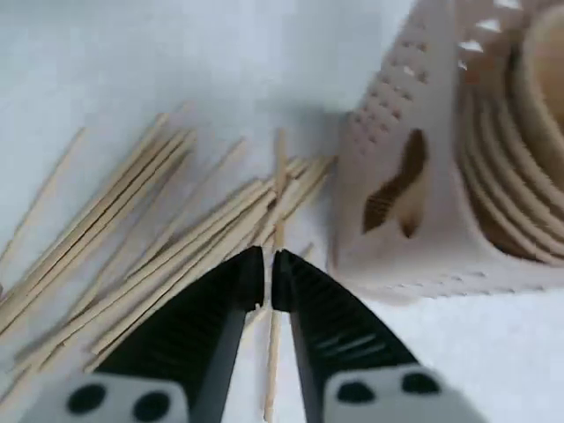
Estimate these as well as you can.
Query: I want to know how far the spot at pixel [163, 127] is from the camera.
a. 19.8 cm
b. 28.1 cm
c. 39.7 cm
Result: b
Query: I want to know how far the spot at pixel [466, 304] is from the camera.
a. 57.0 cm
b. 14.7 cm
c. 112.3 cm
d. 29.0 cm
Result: d
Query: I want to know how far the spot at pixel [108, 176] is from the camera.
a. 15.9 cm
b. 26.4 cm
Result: b
